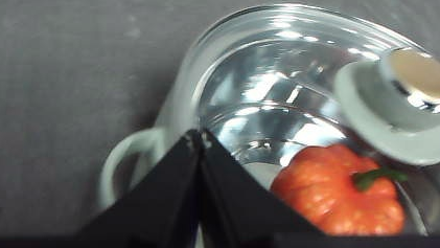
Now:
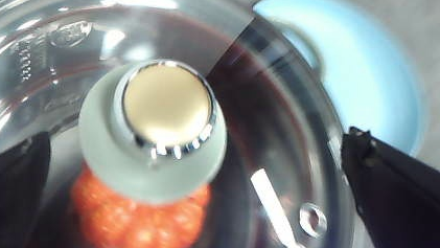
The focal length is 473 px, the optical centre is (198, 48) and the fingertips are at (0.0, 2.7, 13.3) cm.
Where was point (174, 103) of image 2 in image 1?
[429, 77]
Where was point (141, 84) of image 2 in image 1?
[403, 57]
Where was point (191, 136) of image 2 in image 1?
out of view
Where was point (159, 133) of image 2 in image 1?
[416, 90]
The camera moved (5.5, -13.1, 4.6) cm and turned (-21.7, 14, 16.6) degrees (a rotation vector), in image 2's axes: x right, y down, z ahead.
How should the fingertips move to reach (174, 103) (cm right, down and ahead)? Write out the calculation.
In image 1: (429, 77)
Lens distortion: small
With the camera's turn undone = (429, 77) rotated by (21.7, -14, -16.6) degrees = (283, -152)
Parallax in y = -152 - 103 = -255 px
Pixels from centre = -152 - 48 = -200 px
Depth = (focal length * move down - pixels from centre * move ahead) / parallax = (473 * (-13.1) - (-200) * 4.6) / (-255) = (-6196.3 - (-920)) / (-255) = -5276.3 / (-255) = 20.7 cm
Right of the camera = (x - centre x) * depth / focal length = (174 - 198) * 20.7 / 473 = -1.1 cm
Down from the camera = (y - centre y) * depth / focal length = (103 - 48) * 20.7 / 473 = 2.4 cm
From the fingertips = (right, down, depth) - fingertips = (-1.1, 2.4, 20.7) - (0.0, 2.7, 13.3) = (-1.1, -0.3, 7.4) cm
Between the fingers? no
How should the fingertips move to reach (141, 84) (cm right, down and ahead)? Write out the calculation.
In image 1: (403, 57)
Lens distortion: small
With the camera's turn undone = (403, 57) rotated by (21.7, -14, -16.6) degrees = (256, -167)
Parallax in y = -167 - 84 = -251 px
Pixels from centre = -167 - 48 = -215 px
Depth = (focal length * move down - pixels from centre * move ahead) / parallax = (473 * (-13.1) - (-215) * 4.6) / (-251) = (-6196.3 - (-989)) / (-251) = -5207.3 / (-251) = 20.7 cm
Right of the camera = (x - centre x) * depth / focal length = (141 - 198) * 20.7 / 473 = -2.5 cm
Down from the camera = (y - centre y) * depth / focal length = (84 - 48) * 20.7 / 473 = 1.6 cm
From the fingertips = (right, down, depth) - fingertips = (-2.5, 1.6, 20.7) - (0.0, 2.7, 13.3) = (-2.5, -1.1, 7.4) cm
Between the fingers? no
